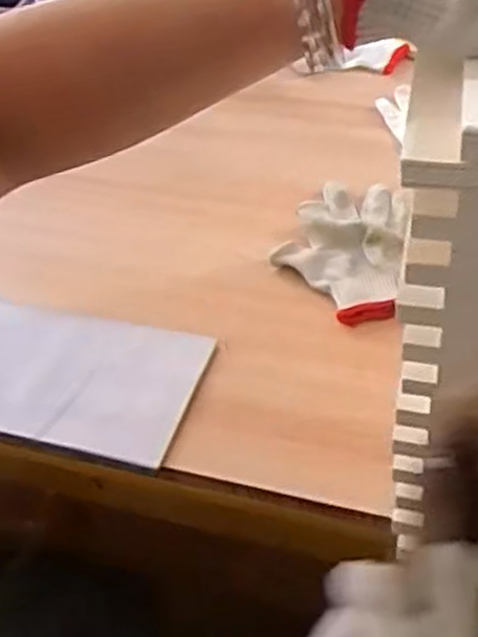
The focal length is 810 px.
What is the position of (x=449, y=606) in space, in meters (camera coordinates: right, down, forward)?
(0.088, 0.120, 0.346)

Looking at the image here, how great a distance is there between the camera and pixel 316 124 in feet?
2.918

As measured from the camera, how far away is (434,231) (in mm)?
326

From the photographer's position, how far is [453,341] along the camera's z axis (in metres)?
0.364

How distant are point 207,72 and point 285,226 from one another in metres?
0.406

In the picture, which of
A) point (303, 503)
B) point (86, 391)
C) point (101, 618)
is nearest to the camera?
point (303, 503)

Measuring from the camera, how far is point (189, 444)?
588 millimetres

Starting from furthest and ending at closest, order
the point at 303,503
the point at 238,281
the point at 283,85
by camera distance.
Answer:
1. the point at 283,85
2. the point at 238,281
3. the point at 303,503

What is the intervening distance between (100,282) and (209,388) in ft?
0.546

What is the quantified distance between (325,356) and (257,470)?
11.6 cm

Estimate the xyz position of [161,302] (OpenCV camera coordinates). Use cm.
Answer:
(-6.6, -1.4, 69.9)

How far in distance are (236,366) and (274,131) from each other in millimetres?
359

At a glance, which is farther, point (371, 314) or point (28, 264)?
point (28, 264)

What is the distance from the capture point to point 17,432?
60.3cm

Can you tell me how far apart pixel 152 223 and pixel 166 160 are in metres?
0.108

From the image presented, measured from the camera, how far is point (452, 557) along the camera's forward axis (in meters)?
0.352

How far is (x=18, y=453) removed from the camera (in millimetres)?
622

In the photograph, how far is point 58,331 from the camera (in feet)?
2.239

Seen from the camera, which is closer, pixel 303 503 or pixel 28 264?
pixel 303 503

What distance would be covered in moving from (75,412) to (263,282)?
197 mm

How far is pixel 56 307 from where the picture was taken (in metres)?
0.704

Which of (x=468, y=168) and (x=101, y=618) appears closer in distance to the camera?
(x=468, y=168)

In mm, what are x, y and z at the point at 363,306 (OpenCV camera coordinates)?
(101, -10, 659)
